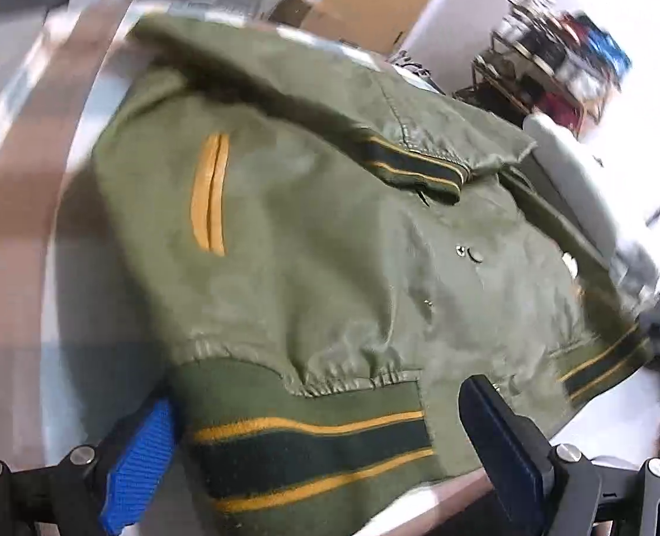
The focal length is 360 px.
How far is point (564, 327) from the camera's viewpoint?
329 mm

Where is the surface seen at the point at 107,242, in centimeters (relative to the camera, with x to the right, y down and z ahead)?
(-12.4, -1.5, 17.5)

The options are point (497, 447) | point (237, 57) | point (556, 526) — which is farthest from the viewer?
point (237, 57)

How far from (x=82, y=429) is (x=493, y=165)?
49.7 centimetres

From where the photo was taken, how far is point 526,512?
0.063 m

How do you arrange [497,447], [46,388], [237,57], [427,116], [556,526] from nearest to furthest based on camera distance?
[556,526] < [497,447] < [46,388] < [237,57] < [427,116]

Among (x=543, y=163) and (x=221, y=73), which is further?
(x=543, y=163)

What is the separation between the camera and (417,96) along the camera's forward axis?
419 millimetres

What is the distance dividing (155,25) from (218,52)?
7.1 centimetres

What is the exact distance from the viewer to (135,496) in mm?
68

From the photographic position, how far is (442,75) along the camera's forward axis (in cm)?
197.0

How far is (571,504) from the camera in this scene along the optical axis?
0.051m

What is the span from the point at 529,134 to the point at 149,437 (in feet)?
2.244

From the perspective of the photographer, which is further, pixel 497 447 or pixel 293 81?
pixel 293 81

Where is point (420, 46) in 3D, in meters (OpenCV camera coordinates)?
(0.623, -1.510, 2.103)

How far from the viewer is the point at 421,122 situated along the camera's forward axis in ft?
1.236

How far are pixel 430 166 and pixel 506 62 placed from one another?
1.594 metres

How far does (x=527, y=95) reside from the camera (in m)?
1.329

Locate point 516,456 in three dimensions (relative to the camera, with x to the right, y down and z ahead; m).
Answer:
(0.047, 0.046, 0.073)

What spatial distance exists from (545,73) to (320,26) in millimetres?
964

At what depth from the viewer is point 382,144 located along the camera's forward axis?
12.42 inches

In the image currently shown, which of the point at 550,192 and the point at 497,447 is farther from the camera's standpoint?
the point at 550,192

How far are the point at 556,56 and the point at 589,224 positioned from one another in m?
1.209
